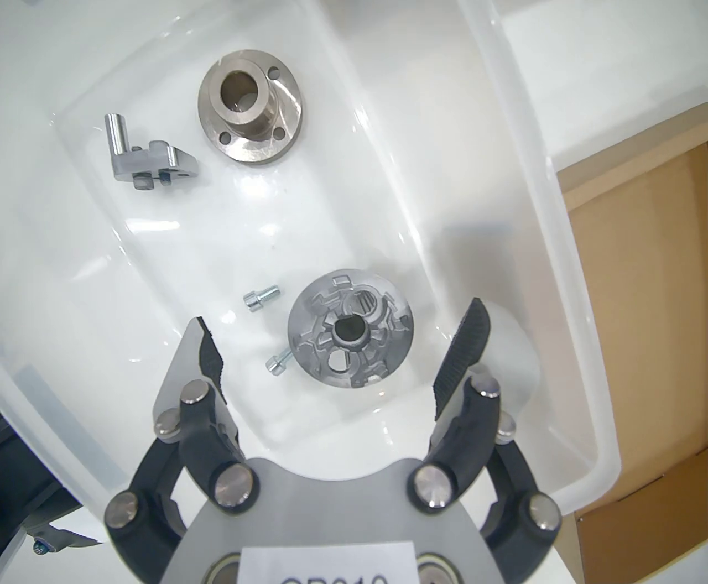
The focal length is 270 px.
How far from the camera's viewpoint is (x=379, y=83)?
0.148 metres

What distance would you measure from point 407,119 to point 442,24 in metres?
0.057

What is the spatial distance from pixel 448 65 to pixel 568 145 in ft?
0.299

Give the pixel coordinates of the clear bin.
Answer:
(553, 232)

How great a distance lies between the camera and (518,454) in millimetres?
75

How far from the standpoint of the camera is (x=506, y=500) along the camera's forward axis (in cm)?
6.7

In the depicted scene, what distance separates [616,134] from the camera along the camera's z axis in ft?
0.510

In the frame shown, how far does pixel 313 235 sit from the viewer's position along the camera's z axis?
6.70 inches

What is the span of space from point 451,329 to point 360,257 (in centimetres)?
8.3

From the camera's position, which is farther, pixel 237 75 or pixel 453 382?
pixel 237 75

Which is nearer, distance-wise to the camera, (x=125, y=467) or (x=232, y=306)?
(x=232, y=306)

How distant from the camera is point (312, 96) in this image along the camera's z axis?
0.150 meters

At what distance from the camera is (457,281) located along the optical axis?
179mm

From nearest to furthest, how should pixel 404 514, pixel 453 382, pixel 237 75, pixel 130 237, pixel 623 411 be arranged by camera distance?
pixel 404 514 → pixel 453 382 → pixel 237 75 → pixel 130 237 → pixel 623 411

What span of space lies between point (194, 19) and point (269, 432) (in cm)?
27.4

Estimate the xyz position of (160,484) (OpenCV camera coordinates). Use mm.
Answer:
(-52, 54, 69)

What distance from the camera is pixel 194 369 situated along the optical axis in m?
0.090

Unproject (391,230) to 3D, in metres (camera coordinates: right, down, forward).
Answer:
(0.027, -0.037, 0.170)
